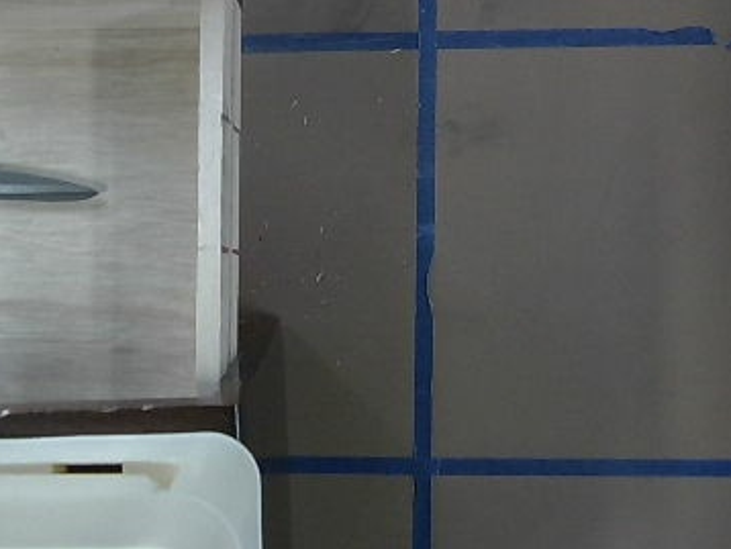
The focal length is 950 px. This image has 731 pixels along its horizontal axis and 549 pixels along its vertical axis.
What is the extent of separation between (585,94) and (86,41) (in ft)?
0.885

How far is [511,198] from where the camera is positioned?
531mm

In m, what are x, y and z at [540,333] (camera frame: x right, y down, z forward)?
(0.097, 0.033, 0.539)

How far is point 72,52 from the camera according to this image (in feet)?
1.330

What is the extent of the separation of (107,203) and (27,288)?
0.168 feet

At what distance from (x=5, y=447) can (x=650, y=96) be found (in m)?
0.383

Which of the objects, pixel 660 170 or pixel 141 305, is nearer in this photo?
pixel 141 305

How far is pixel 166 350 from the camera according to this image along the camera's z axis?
0.406 m

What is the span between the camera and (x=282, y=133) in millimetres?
525

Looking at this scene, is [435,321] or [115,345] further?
[435,321]

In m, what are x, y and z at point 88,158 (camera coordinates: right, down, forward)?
(-0.120, -0.051, 0.405)

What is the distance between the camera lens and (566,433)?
1.785 feet

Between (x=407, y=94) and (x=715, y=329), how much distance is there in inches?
8.43

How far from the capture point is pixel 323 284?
533 mm

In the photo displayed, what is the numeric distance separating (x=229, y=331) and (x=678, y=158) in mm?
281

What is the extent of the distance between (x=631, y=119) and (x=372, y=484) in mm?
249

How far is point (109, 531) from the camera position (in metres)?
0.235

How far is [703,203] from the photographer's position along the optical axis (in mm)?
534

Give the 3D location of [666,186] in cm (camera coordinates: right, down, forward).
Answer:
(16.4, -4.8, 53.3)

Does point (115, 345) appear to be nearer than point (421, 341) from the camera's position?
Yes

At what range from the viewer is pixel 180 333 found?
0.406 metres
